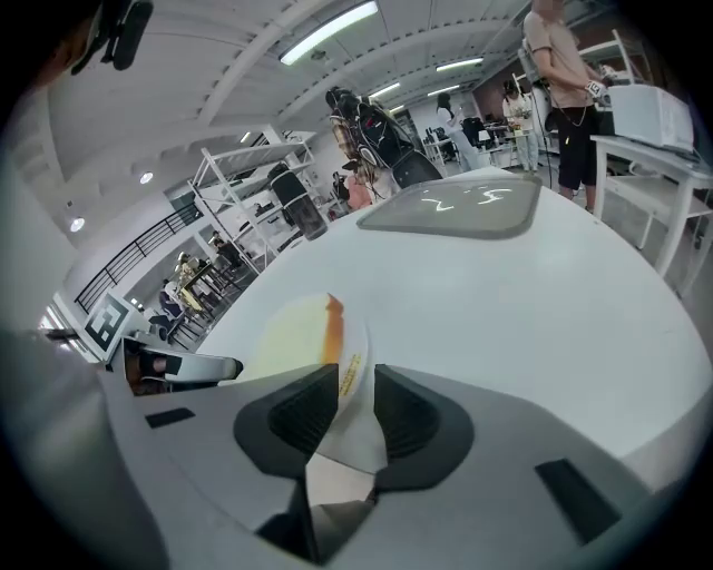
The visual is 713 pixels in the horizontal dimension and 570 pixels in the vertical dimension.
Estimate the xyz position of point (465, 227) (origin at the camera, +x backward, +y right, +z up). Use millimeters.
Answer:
(-192, 144, 70)

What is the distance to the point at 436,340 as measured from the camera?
12.1cm

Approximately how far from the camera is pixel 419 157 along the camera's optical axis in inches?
38.16

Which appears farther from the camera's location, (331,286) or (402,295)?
(331,286)

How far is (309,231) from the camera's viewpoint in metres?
0.530

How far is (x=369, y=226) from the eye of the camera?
36.5cm

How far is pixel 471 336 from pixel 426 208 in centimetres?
26.8

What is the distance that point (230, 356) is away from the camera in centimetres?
25.0

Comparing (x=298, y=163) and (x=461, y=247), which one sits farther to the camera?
(x=298, y=163)

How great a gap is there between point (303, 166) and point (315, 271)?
3009 mm

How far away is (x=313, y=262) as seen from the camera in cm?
38.9

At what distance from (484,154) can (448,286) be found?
144.77 inches

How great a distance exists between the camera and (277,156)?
2493mm

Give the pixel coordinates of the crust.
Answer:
(332, 330)

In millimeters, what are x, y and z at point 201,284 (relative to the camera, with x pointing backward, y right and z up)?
(-2970, -3392, -69)

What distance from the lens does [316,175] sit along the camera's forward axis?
2.903 meters

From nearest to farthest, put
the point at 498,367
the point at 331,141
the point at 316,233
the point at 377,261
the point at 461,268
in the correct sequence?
1. the point at 498,367
2. the point at 461,268
3. the point at 377,261
4. the point at 316,233
5. the point at 331,141

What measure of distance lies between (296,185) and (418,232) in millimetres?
405
